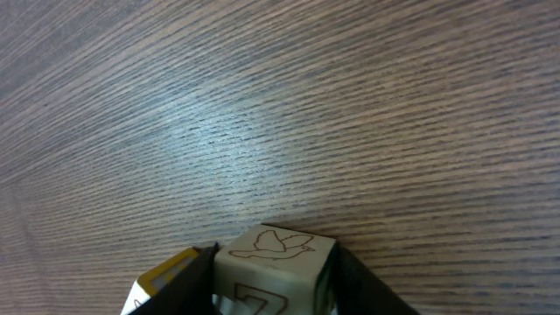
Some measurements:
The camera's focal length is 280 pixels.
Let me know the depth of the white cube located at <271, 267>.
7.4 cm.
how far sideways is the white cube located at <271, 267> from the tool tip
Left 0.1 cm.
